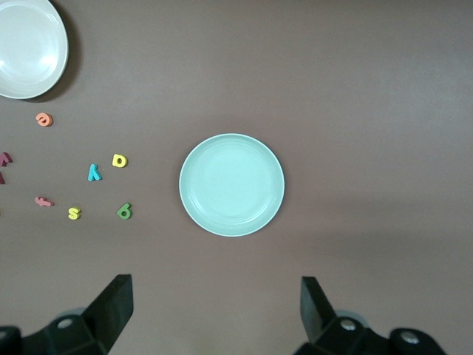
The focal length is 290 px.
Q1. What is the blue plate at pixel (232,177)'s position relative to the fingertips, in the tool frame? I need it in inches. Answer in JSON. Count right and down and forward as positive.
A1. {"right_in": 0.1, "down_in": -0.7, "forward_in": 15.7}

